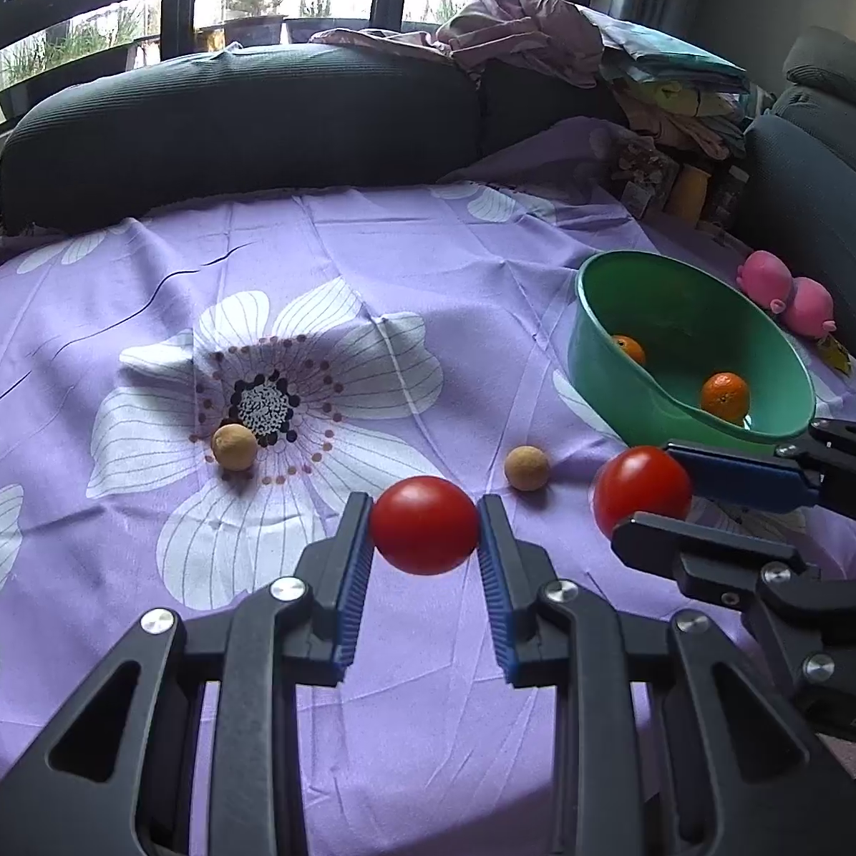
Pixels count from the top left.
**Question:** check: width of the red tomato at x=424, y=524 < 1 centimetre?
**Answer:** No

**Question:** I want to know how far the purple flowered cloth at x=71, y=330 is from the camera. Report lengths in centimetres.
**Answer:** The camera is 28.7 centimetres from the purple flowered cloth at x=71, y=330.

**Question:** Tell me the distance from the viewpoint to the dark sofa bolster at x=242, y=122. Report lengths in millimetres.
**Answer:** Estimated at 463 millimetres.

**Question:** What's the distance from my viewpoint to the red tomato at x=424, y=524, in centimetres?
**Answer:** Somewhere near 10.3 centimetres.

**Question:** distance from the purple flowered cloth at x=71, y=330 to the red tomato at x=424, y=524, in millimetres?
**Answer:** Approximately 376 millimetres.

